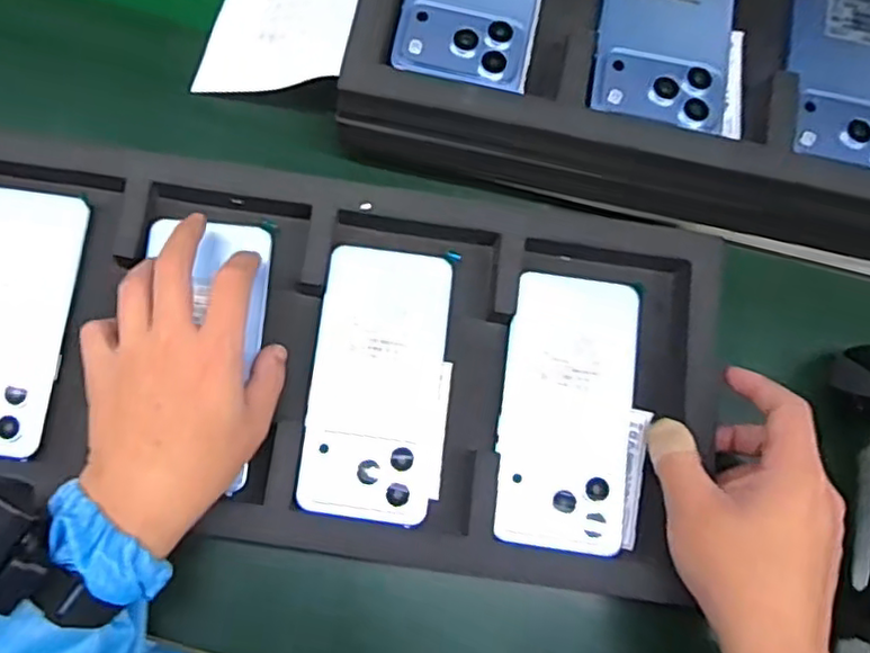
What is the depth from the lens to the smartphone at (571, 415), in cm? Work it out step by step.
Opposite edges: (590, 280), (557, 551)
Real size across the line of sight ≈ 16.2 cm
Size in pixels = √((590 − 557)² + (551 − 280)²) = 273 px
Focal length ≈ 700 px
Depth = focal length × real size ÷ size in pixels = 700 × 16.2 ÷ 273 = 41.5 cm
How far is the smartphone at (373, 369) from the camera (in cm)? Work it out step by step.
Opposite edges: (398, 250), (363, 520)
Real size across the line of sight ≈ 16.0 cm
Size in pixels = √((398 − 363)² + (520 − 250)²) = 272 px
Depth = focal length × real size ÷ size in pixels = 700 × 16.0 ÷ 272 = 41.2 cm
